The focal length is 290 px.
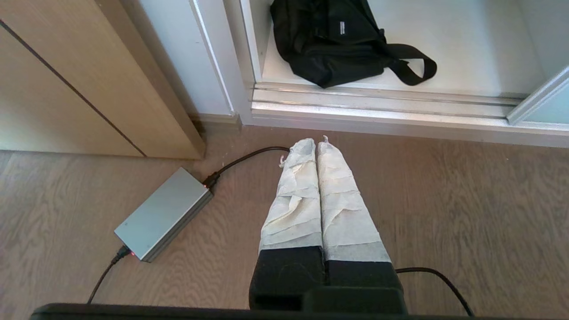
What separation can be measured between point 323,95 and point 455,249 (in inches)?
19.97

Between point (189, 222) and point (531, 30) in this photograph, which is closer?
point (189, 222)

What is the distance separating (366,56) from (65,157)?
0.895m

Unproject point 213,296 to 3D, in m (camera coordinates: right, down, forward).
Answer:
(-0.165, 0.304, 0.659)

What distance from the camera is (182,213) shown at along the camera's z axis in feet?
2.244

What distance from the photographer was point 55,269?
2.293 feet

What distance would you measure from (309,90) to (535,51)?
67.1cm

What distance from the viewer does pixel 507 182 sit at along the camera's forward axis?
749 mm

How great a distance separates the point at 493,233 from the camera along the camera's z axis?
698 mm

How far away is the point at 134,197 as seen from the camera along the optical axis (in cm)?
76.7

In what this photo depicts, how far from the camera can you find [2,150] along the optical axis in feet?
2.763

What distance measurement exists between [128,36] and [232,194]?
441mm

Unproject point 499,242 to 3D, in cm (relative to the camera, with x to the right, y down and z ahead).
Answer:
(51.5, 18.8, 68.9)

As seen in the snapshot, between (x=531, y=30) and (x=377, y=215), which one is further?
(x=531, y=30)

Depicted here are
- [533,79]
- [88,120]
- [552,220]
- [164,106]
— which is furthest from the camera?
[533,79]

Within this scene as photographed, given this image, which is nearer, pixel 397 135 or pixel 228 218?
pixel 228 218

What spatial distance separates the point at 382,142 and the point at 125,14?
658 millimetres

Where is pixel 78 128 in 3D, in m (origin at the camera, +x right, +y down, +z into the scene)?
(-0.472, -0.081, 0.651)

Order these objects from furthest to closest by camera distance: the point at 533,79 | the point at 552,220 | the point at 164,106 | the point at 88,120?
1. the point at 533,79
2. the point at 552,220
3. the point at 88,120
4. the point at 164,106

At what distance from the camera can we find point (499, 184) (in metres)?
0.749

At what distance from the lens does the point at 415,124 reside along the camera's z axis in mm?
770

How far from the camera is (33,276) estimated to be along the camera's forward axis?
2.276ft

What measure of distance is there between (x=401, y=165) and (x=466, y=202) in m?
0.181
